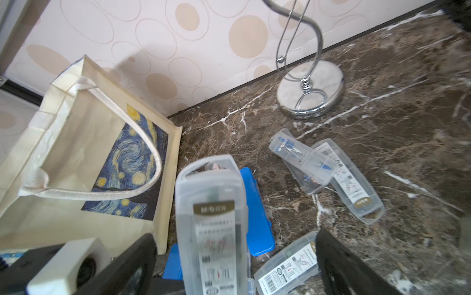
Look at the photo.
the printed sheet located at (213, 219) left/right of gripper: Left
